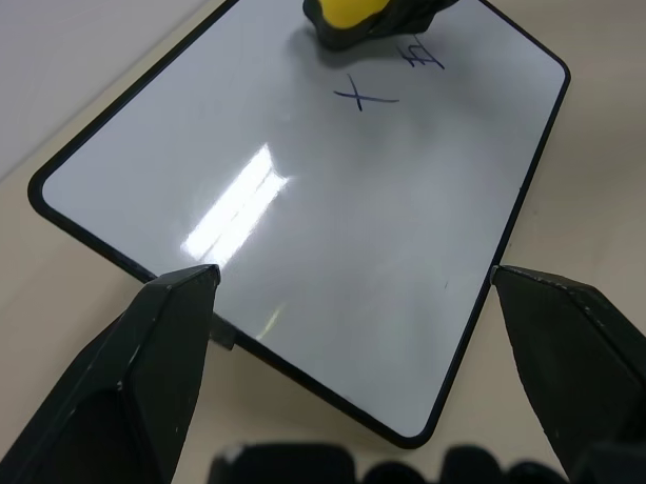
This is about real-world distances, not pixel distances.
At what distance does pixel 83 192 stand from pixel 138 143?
3.1 centimetres

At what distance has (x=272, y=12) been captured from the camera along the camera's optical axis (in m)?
0.224

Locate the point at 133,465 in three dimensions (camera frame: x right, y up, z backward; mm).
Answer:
(-30, -35, -65)

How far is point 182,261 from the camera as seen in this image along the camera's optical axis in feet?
0.561

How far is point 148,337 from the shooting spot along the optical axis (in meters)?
0.065

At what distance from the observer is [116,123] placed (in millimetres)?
177

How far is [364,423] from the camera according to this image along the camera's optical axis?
6.96 inches

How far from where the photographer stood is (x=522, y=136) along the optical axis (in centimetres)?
25.6

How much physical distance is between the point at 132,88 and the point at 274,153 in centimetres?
6.9

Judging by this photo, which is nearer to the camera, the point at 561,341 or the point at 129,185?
the point at 561,341

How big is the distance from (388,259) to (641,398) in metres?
0.143

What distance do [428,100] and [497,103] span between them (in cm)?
5.1

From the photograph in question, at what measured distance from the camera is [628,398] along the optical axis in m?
0.061

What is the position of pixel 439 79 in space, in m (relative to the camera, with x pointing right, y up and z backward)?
(0.070, 0.098, -0.248)

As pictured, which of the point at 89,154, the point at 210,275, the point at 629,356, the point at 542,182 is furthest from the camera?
the point at 542,182

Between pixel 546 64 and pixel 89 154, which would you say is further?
pixel 546 64

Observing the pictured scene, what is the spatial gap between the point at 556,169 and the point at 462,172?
2.69 inches

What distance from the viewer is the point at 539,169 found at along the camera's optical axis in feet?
0.822

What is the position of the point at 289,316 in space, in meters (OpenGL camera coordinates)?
(-0.014, -0.032, -0.179)

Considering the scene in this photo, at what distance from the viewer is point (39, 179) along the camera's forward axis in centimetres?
16.0

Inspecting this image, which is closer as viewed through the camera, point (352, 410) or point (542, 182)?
point (352, 410)

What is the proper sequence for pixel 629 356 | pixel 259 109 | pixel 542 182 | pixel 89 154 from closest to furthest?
pixel 629 356 → pixel 89 154 → pixel 259 109 → pixel 542 182

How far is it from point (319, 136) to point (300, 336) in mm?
99
